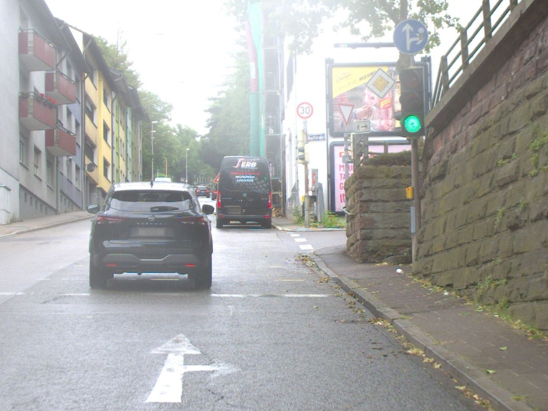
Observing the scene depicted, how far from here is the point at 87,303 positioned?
1843 cm

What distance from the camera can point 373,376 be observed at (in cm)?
1198

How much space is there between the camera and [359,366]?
1273 centimetres

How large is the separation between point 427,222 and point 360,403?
1356cm

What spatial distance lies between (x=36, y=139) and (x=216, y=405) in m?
57.6

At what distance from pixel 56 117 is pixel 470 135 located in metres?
45.8

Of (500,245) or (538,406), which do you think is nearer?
(538,406)

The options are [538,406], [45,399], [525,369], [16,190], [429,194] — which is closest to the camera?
[538,406]

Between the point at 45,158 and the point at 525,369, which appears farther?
the point at 45,158

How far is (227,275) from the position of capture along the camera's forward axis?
81.4 ft

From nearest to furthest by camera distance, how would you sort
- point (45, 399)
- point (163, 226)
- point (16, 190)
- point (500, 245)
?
point (45, 399), point (500, 245), point (163, 226), point (16, 190)

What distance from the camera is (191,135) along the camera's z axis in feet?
67.6

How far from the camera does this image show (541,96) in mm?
16069

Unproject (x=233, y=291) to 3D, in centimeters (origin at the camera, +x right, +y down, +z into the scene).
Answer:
(-58, 122, 2073)

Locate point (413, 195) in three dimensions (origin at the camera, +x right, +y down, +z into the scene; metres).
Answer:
(2.69, -0.20, 28.22)

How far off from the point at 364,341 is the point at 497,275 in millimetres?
2873

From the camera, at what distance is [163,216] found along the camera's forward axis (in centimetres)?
2053

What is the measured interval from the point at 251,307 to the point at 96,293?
2.77 m

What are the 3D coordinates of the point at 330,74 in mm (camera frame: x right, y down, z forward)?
(2191, -5052, 56650)

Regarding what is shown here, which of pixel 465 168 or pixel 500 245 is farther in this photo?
pixel 465 168

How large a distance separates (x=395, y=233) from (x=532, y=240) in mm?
12763

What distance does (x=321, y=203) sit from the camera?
5286 centimetres

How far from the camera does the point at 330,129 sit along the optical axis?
5651 centimetres
